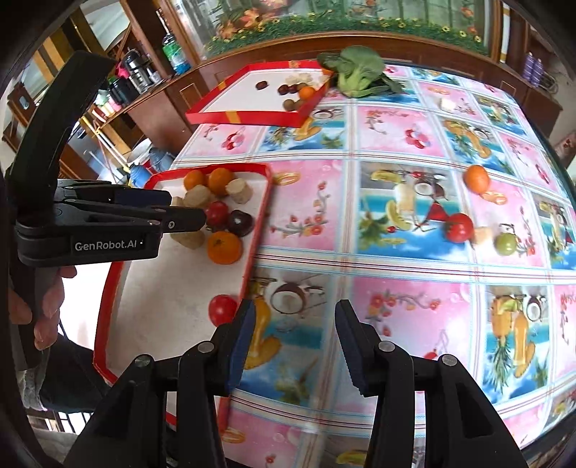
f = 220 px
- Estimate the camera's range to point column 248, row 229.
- Somewhere near 9.2 inches.
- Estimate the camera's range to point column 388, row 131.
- Somewhere near 10.8 inches.
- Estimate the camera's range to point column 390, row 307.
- Somewhere near 7.1 inches.
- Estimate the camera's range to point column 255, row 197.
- Somewhere near 10.4 inches.
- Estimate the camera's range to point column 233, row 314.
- Somewhere near 7.2 inches.
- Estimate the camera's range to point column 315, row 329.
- Somewhere near 7.4 inches.
